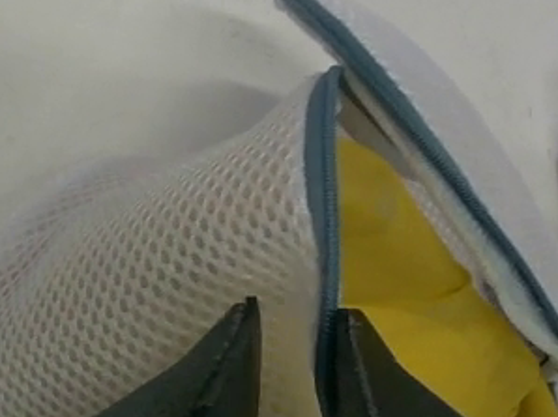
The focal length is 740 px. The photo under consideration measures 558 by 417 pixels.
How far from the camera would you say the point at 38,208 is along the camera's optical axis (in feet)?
0.89

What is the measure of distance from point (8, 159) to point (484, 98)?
0.33 meters

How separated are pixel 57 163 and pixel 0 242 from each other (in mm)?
38

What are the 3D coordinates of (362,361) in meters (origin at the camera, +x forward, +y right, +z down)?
(0.109, 0.013, 0.023)

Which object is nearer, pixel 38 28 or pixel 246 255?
pixel 246 255

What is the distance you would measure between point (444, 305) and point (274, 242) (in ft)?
0.22

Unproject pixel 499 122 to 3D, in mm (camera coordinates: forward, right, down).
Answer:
(500, 152, -59)

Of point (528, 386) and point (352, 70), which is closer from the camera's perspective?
point (352, 70)

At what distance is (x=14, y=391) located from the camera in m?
0.19

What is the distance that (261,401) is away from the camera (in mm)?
156

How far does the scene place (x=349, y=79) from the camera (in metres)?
0.20

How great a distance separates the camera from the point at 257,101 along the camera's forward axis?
13.92 inches

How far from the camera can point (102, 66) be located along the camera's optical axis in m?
0.30

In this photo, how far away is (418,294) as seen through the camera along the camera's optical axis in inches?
7.61

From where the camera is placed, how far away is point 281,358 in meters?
0.15

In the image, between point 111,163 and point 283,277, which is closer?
point 283,277

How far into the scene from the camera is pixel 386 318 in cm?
18.5

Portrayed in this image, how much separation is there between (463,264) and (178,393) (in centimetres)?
12.5

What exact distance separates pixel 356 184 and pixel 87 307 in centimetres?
7.3

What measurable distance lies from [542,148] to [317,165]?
422 millimetres

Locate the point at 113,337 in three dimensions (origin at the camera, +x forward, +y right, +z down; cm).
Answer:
(17.6, -3.9, 3.1)

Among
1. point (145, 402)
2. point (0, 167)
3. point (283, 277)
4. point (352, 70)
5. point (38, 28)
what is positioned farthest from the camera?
point (38, 28)

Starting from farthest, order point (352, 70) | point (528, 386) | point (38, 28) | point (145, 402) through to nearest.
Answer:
point (38, 28), point (528, 386), point (352, 70), point (145, 402)
